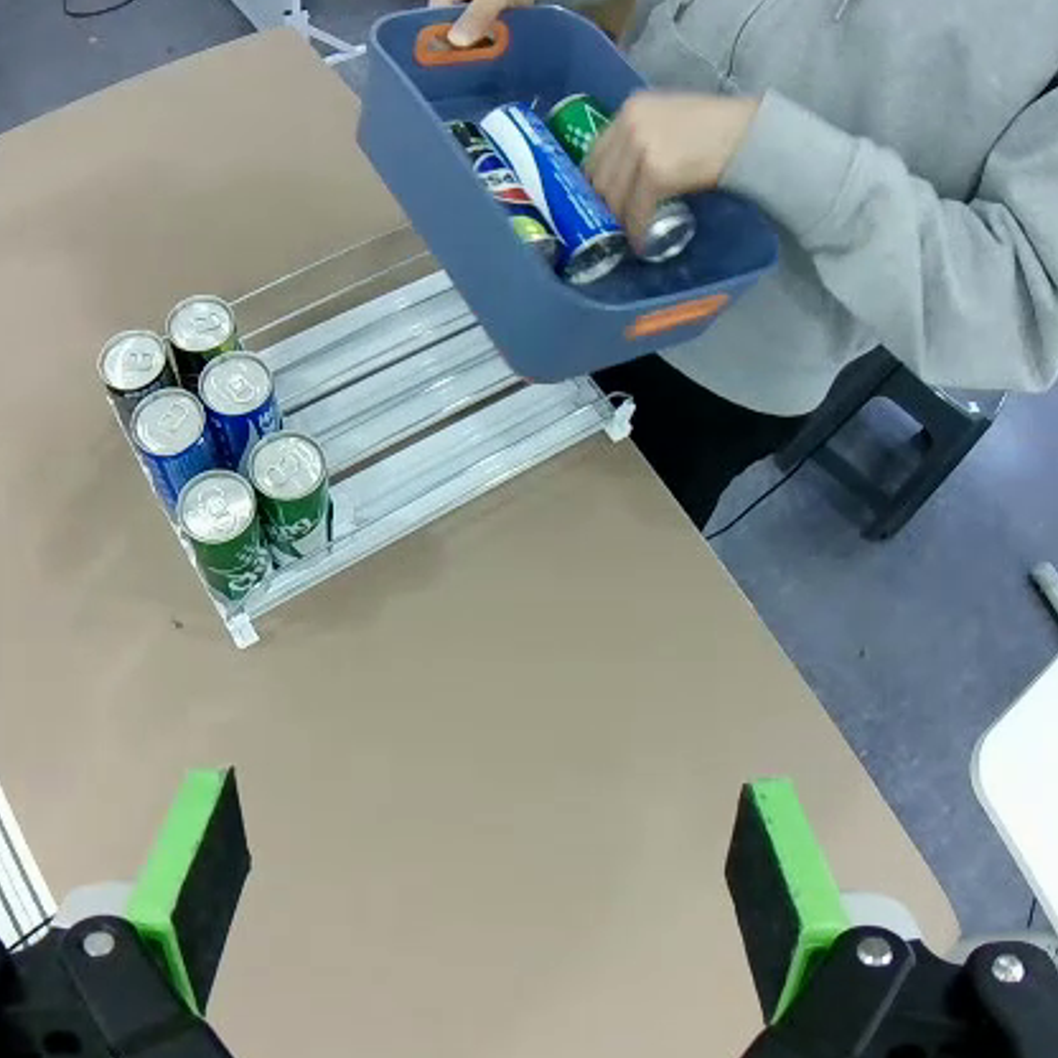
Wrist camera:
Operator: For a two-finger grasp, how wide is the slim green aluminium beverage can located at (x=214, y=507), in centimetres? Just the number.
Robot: 5
